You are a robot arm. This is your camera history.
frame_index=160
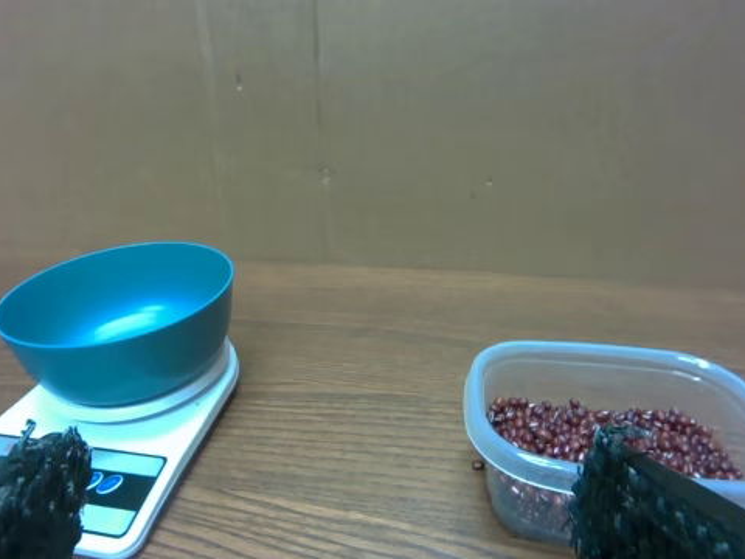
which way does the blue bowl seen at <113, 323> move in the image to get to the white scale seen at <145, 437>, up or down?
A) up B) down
B) down
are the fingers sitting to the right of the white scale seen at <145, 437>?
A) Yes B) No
A) Yes
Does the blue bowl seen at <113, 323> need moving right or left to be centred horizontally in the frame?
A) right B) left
A) right
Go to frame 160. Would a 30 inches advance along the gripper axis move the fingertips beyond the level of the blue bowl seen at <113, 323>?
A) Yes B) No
A) Yes
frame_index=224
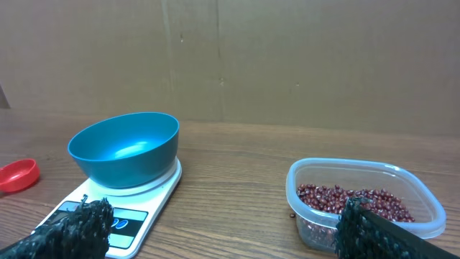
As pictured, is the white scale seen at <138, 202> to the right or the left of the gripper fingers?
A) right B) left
B) left
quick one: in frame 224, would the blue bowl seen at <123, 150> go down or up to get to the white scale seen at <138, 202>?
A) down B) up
A) down
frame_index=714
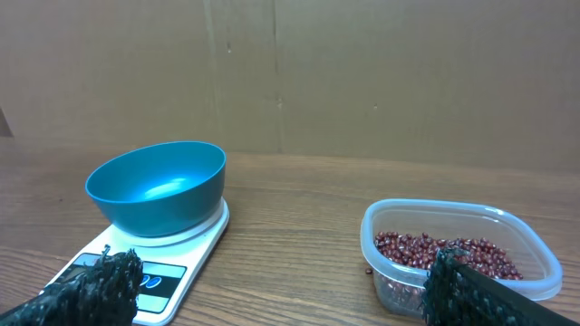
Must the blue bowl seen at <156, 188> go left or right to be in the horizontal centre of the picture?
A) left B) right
B) right
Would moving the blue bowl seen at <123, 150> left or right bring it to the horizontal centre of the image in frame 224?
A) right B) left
A) right
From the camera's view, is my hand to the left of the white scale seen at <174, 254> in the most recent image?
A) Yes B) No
B) No
